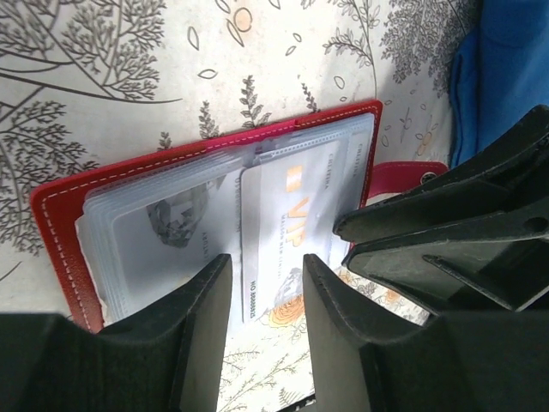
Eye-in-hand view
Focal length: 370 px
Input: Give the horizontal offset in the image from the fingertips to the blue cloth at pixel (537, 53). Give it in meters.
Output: 0.156 m right.
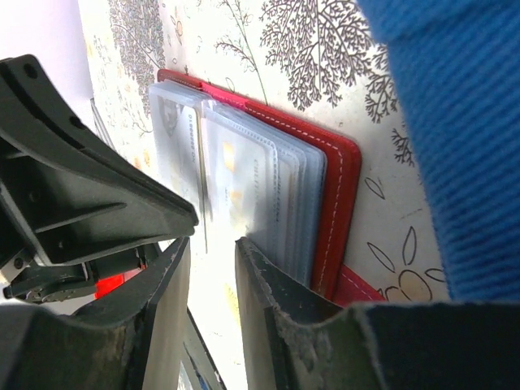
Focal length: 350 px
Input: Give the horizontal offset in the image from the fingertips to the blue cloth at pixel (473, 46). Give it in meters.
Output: 0.027 m right.
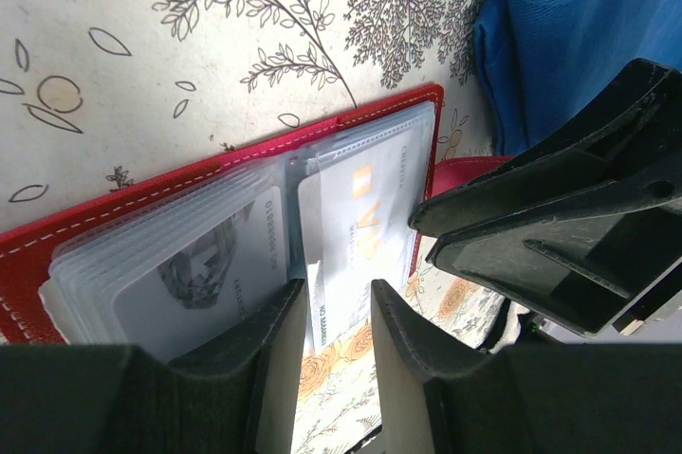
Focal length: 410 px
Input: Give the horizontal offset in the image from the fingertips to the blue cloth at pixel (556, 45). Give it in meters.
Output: 0.087 m right.
